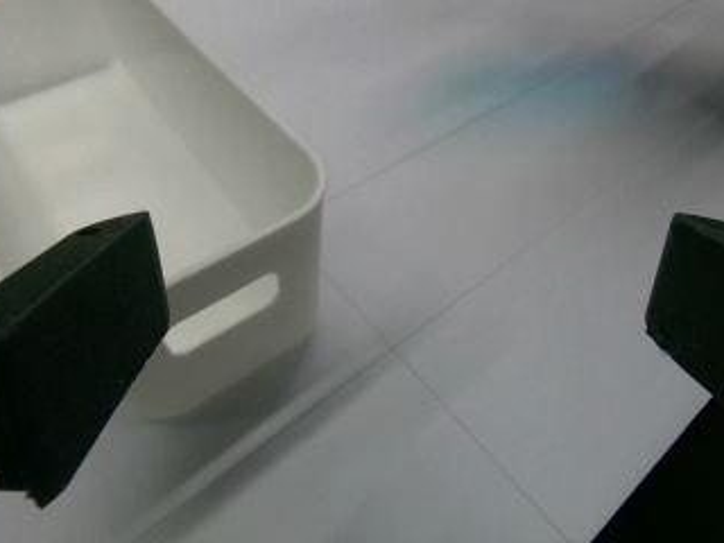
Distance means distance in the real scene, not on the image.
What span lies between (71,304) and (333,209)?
0.702ft

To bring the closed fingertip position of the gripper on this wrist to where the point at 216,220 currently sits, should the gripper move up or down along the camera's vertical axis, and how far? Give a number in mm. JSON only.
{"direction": "up", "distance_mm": 23}

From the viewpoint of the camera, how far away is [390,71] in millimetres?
352

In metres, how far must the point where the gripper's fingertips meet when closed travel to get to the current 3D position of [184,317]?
0.08

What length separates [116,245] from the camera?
3.00 inches

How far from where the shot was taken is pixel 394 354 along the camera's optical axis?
22.6 cm

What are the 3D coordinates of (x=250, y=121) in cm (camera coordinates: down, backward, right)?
(-5.8, -19.2, -4.3)

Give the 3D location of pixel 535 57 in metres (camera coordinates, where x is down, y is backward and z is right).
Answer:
(-0.163, -0.369, 0.132)

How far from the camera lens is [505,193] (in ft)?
0.94

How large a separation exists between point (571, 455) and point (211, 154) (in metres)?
0.23

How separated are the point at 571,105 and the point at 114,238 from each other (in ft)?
1.11

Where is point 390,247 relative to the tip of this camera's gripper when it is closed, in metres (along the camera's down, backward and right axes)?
(-0.008, -0.154, 0.007)

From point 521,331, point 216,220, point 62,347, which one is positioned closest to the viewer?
point 62,347

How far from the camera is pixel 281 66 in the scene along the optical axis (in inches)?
13.84

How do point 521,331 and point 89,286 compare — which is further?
point 521,331

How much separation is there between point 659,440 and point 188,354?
0.20m

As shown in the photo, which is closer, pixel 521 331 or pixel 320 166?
pixel 320 166

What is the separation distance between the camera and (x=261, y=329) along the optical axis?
0.19 m

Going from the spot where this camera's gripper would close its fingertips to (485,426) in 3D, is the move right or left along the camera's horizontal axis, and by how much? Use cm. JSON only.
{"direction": "right", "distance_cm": 4.5}

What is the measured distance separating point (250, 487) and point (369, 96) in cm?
25.5

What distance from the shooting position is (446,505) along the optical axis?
18.9 centimetres

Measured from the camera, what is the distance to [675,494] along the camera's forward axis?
0.635ft

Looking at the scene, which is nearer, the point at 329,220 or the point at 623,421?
the point at 623,421

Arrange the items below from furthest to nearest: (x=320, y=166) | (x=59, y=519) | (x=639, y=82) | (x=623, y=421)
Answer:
(x=639, y=82) > (x=623, y=421) > (x=59, y=519) > (x=320, y=166)

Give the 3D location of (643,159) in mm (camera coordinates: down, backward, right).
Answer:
(-72, -308, 180)

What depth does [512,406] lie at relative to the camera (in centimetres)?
21.3

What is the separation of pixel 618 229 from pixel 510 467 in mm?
154
